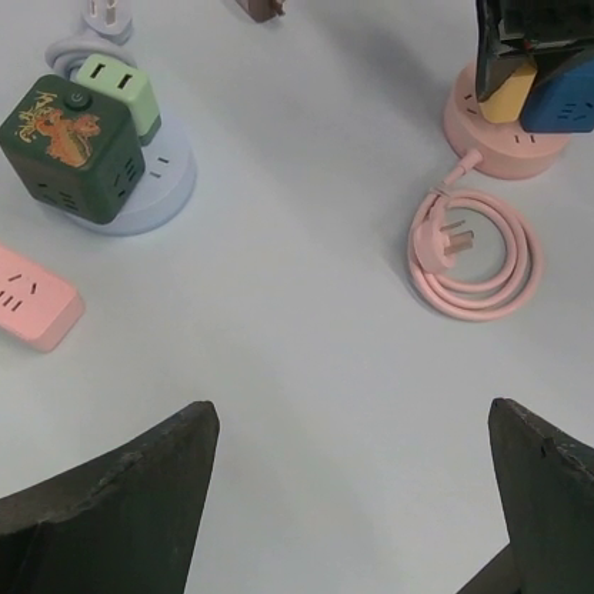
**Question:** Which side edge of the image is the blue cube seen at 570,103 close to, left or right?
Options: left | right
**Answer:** right

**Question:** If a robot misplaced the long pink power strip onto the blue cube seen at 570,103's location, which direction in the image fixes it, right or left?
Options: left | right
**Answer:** left

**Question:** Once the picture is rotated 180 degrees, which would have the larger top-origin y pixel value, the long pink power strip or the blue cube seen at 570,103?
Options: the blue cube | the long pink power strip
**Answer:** the blue cube

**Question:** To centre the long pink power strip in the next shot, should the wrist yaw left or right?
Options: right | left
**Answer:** left

